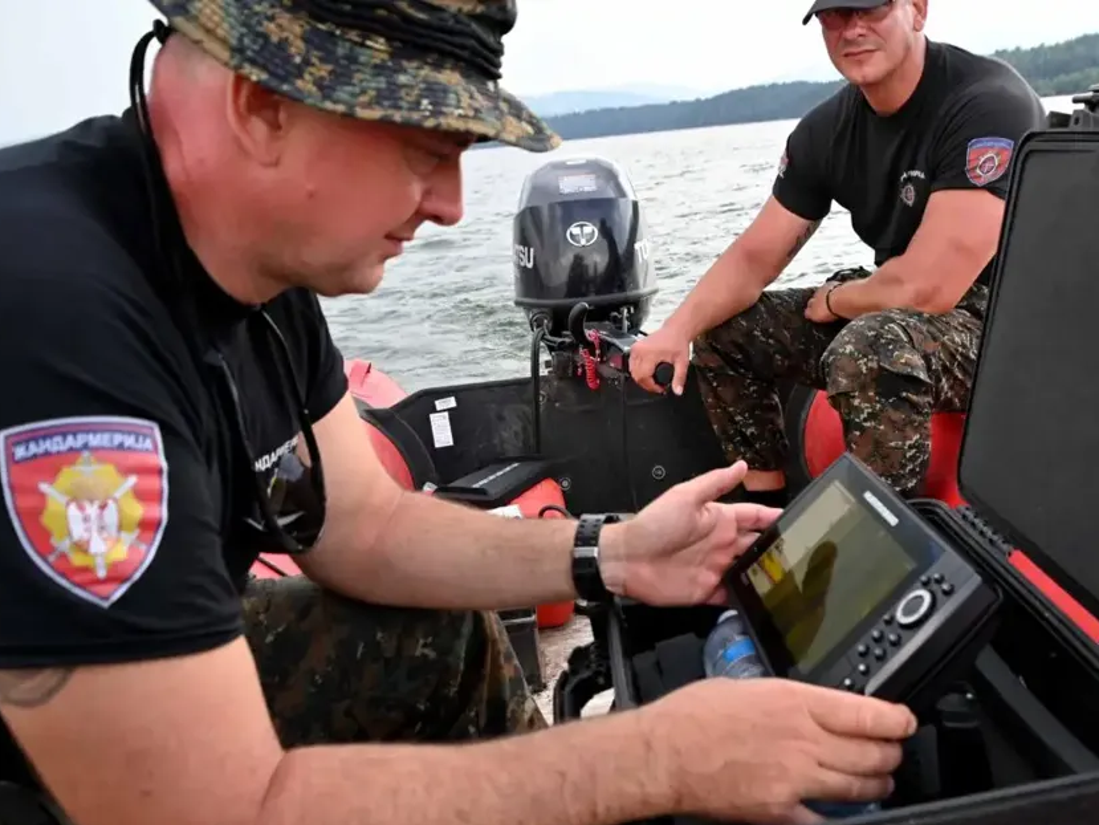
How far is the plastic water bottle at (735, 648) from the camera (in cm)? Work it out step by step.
Edges: (733, 609), (733, 678)
True size ~ 7.0 cm
Size in the image = 678 - 609 = 69 px
Focal length ~ 1000 px
Distance from the camera = focal length * true size / size in the image = 1000 * 7.0 / 69 = 101.4 cm
